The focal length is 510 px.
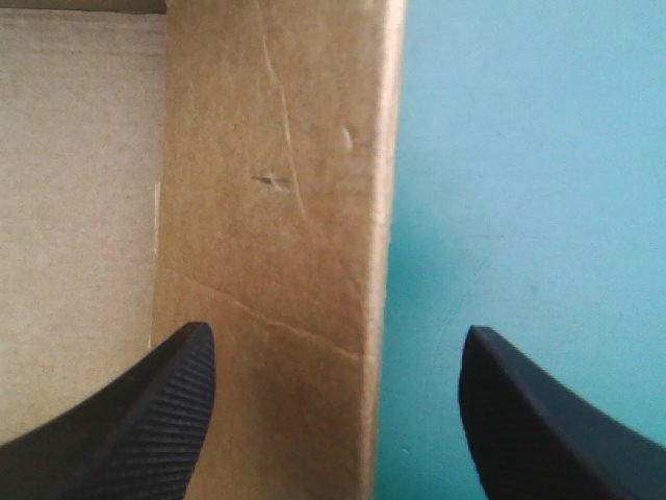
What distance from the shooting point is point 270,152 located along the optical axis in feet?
0.399

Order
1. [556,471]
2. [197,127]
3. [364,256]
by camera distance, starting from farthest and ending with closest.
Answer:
[197,127] > [364,256] > [556,471]

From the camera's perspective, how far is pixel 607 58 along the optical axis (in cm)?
19.3

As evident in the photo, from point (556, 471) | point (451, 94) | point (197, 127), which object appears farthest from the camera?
point (451, 94)

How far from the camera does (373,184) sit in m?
0.093

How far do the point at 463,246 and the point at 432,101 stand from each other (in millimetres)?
58

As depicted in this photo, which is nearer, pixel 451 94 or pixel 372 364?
pixel 372 364

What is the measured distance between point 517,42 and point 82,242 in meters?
0.186

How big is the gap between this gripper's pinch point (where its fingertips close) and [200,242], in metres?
0.059

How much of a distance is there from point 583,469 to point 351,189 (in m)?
0.057

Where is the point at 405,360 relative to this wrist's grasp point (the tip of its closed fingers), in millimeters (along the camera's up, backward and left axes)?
(-23, -86, -28)

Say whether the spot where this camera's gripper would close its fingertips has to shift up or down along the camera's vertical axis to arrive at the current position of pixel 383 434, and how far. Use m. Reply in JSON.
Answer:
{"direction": "down", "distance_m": 0.054}

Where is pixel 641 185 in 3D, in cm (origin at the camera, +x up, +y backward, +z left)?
(1.5, -19.6, -11.7)

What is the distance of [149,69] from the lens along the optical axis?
0.201 m

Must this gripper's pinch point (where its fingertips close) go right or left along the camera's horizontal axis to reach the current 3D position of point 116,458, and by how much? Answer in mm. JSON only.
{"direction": "left", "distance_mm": 31}

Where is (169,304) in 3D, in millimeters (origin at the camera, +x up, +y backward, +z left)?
(-27, -178, 56)

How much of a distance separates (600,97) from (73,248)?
21.2cm

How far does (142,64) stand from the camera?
0.658ft

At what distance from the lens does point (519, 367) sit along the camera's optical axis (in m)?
0.098

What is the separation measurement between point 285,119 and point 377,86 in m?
0.030

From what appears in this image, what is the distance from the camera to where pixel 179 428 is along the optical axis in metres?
0.098

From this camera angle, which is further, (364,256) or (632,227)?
(632,227)

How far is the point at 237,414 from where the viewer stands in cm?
13.7

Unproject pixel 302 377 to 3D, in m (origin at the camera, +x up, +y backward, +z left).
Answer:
(-0.033, -0.112, 0.006)

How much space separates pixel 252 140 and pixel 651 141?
0.509ft

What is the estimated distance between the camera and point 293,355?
0.377 ft

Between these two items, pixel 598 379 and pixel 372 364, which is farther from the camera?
pixel 598 379
